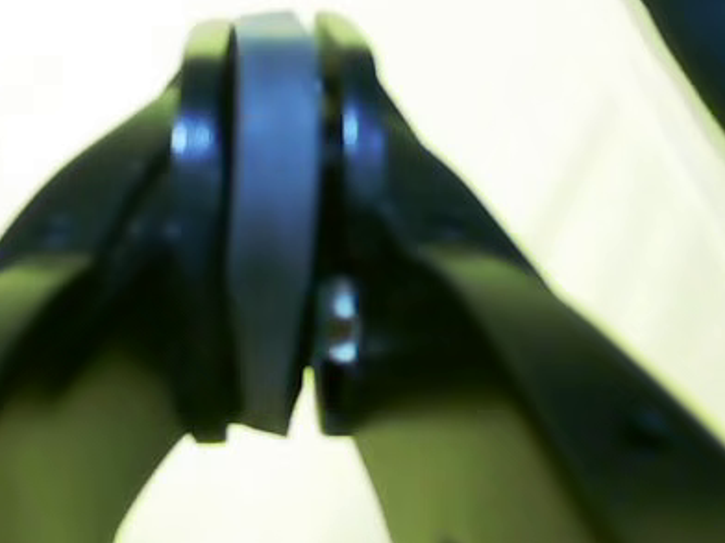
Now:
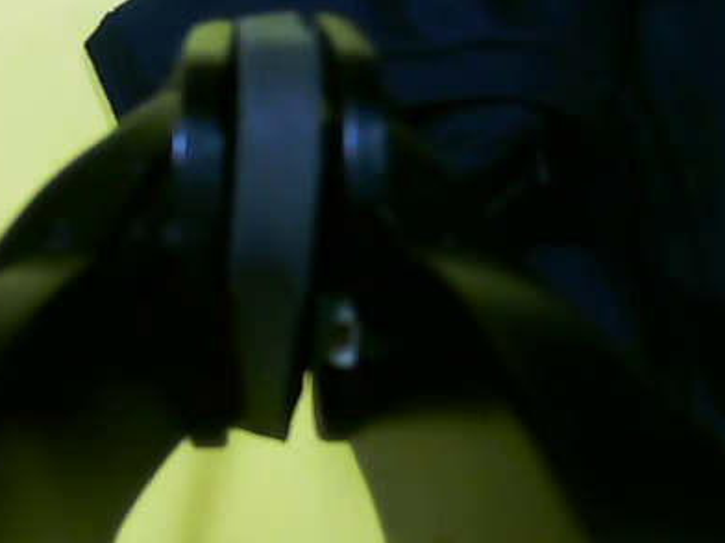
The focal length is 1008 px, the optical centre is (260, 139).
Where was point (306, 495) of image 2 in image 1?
hidden
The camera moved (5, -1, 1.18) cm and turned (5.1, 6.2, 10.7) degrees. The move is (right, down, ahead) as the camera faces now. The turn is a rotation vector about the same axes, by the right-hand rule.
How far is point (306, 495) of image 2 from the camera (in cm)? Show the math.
In image 1: hidden, so can't triangulate
Estimated depth ≈ 24.9 cm
